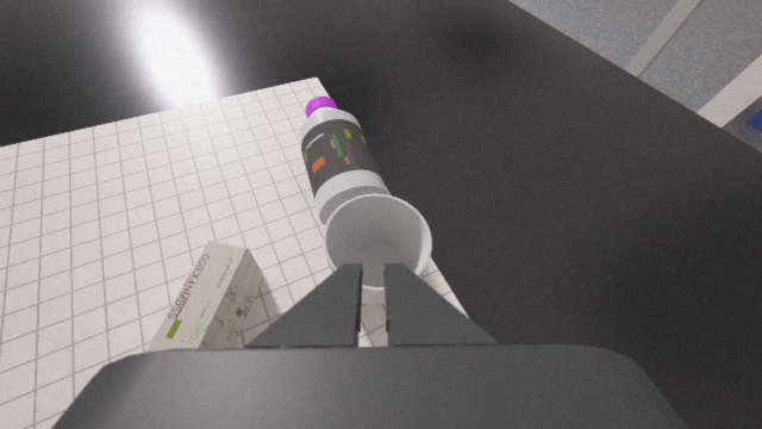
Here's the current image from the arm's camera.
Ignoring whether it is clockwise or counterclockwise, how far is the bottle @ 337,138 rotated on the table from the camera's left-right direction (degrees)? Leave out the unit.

72

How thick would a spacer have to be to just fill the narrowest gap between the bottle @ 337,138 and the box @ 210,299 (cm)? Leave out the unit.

5.4

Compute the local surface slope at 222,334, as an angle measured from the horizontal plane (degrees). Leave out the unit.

90

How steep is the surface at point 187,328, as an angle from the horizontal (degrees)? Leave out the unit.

0

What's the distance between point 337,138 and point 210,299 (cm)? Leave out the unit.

14.2

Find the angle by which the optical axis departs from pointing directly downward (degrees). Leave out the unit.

33

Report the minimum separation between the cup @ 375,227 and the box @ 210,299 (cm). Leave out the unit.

4.8

